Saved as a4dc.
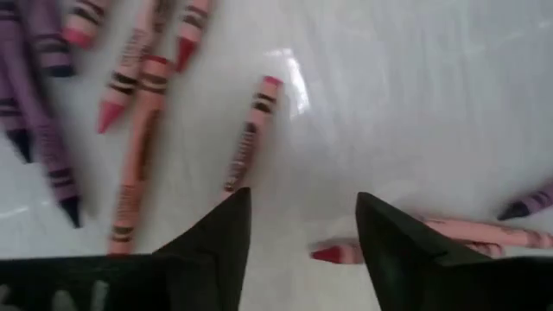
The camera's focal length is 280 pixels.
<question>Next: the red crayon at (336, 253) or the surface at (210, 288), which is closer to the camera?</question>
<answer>It looks like the surface at (210, 288) is nearer.</answer>
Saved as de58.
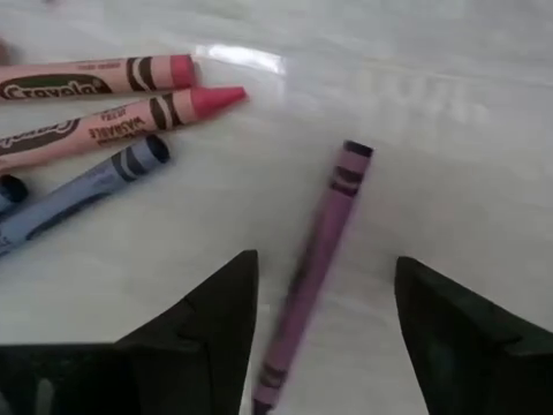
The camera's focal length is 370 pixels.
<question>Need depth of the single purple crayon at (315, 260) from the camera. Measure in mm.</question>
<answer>102 mm or so.</answer>
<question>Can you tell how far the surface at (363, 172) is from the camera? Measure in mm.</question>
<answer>Roughly 97 mm.</answer>
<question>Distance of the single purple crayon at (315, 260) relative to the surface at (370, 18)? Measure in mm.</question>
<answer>The distance is about 64 mm.</answer>
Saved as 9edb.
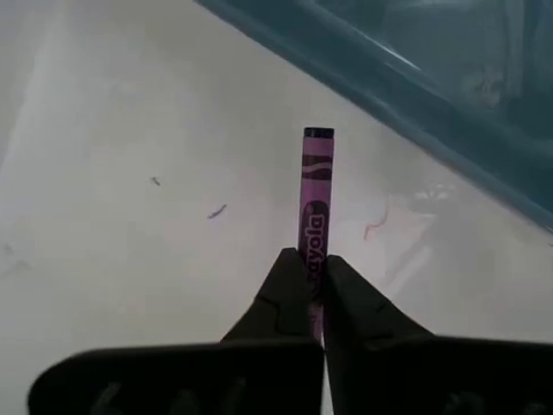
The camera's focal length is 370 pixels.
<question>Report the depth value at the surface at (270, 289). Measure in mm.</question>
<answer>The surface at (270, 289) sits about 78 mm away.</answer>
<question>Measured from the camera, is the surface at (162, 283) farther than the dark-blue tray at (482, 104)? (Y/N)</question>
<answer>Y</answer>
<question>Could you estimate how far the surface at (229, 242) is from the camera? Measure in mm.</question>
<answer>I'd estimate 136 mm.</answer>
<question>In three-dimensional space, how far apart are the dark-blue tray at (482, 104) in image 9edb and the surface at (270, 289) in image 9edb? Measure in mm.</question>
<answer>The distance is about 87 mm.</answer>
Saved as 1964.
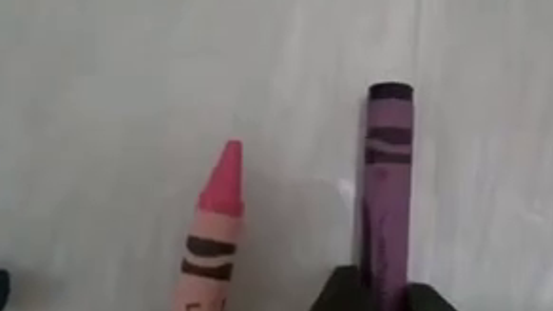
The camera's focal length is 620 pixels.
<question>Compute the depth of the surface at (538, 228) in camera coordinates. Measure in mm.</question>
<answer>109 mm from the camera.</answer>
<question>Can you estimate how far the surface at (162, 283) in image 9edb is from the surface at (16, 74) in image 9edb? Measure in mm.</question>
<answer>It's about 90 mm.</answer>
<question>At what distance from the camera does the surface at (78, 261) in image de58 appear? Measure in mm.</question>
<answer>Roughly 110 mm.</answer>
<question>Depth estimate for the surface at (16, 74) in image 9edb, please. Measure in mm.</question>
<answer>It's about 127 mm away.</answer>
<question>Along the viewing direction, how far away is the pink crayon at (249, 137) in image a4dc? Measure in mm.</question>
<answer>115 mm or so.</answer>
